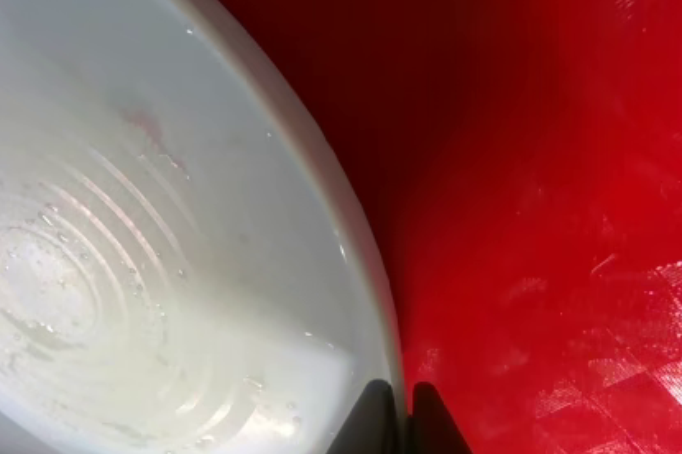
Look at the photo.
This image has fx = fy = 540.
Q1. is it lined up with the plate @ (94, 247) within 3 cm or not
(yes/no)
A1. no

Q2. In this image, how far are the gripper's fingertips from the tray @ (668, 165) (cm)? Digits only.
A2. 6.0

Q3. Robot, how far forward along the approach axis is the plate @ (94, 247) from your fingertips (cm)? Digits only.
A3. 2.4

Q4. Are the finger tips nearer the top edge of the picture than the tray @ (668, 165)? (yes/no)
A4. no

